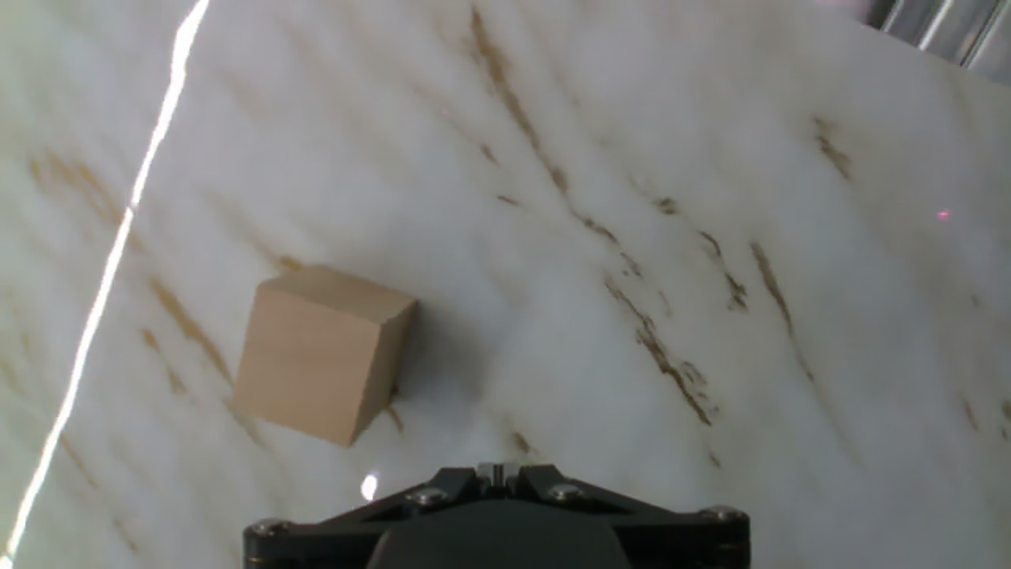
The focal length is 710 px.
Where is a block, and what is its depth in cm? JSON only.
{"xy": [327, 318], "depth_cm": 29.7}
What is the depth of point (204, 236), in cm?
35.9
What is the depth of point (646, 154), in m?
0.323
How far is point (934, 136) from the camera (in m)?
0.306
